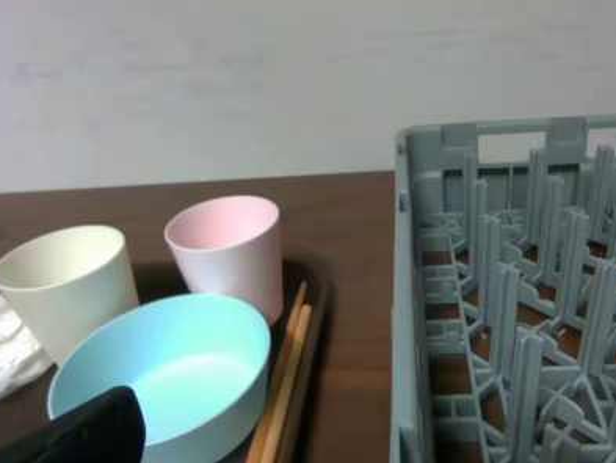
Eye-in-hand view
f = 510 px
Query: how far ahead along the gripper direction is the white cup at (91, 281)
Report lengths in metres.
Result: 0.194 m
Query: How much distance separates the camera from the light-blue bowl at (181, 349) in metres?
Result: 0.335 m
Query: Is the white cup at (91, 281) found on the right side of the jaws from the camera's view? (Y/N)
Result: N
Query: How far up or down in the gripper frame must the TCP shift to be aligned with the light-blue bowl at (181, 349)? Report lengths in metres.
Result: down 0.132 m
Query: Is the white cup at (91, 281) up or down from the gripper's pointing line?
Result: down
